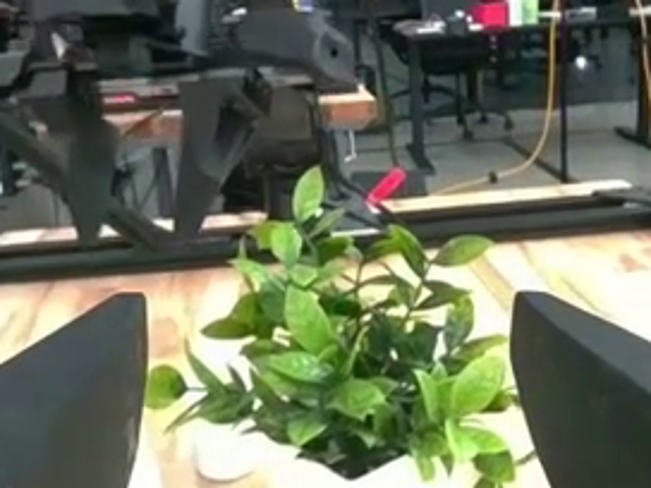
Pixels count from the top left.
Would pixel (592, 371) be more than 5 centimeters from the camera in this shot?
Yes.
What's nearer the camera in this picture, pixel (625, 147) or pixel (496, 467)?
Pixel (496, 467).
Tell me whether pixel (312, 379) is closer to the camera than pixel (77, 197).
Yes.
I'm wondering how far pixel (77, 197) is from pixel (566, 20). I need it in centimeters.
404 centimeters.
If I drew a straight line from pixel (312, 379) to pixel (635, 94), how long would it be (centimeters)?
472 centimeters.
